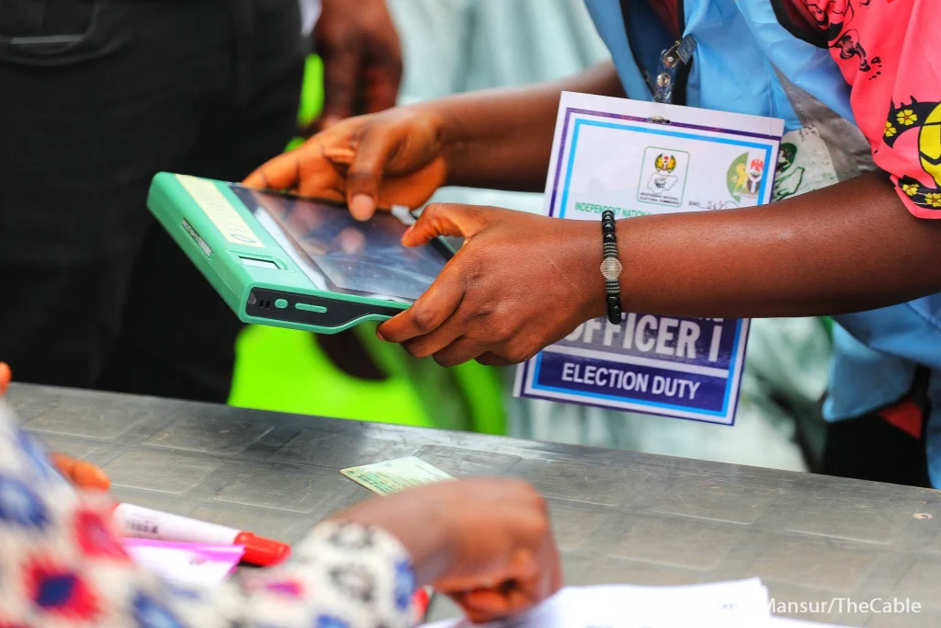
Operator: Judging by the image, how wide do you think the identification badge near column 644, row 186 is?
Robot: Somewhere near 0.140 m.
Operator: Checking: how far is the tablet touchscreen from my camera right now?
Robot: Maybe 0.982 m.
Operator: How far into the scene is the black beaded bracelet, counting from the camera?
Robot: Around 0.927 m.
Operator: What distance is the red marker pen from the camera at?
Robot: I'd estimate 0.810 m.
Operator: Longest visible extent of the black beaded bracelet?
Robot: I'd say 0.067 m.
